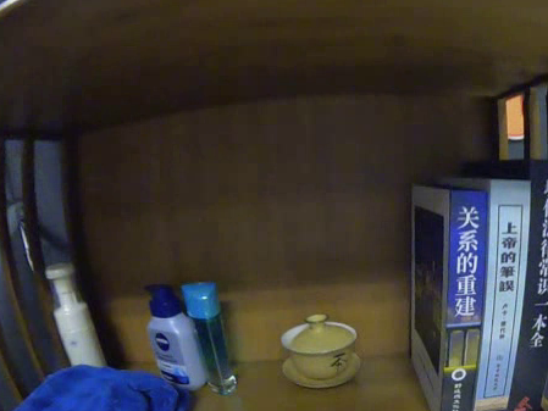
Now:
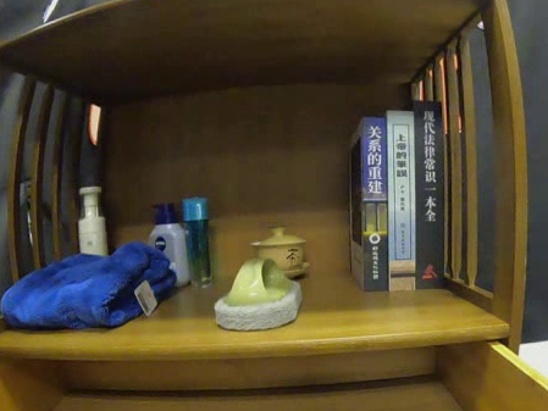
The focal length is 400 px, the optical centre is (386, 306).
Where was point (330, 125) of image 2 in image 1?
[379, 157]
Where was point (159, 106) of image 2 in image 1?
[138, 135]
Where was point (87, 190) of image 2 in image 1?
[56, 273]
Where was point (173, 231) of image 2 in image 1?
[176, 327]
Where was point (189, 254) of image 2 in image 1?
[200, 354]
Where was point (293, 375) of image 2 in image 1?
out of view
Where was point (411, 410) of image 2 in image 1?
out of view
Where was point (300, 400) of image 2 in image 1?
out of view
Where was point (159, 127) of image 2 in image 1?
[141, 165]
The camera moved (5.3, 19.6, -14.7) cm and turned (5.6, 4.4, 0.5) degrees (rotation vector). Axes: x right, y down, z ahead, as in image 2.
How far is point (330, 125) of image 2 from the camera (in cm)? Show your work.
Same point in image 1: (379, 157)
Lens distortion: too large to triangulate
Estimated depth ≈ 61.0 cm
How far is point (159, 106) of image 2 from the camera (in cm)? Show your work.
Same point in image 1: (138, 135)
Lens distortion: too large to triangulate
Estimated depth ≈ 53.5 cm
